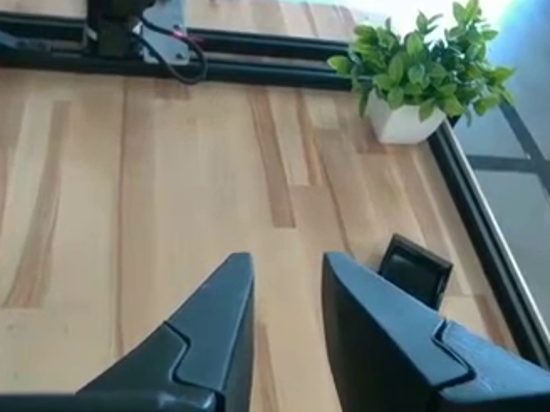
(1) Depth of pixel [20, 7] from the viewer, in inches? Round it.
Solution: around 24 inches
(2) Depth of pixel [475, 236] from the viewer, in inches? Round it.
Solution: around 22 inches
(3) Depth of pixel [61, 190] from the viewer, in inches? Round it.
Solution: around 19 inches
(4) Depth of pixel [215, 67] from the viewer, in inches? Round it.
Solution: around 24 inches
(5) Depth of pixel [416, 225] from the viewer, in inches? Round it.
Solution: around 22 inches
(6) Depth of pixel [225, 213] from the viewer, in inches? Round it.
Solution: around 20 inches
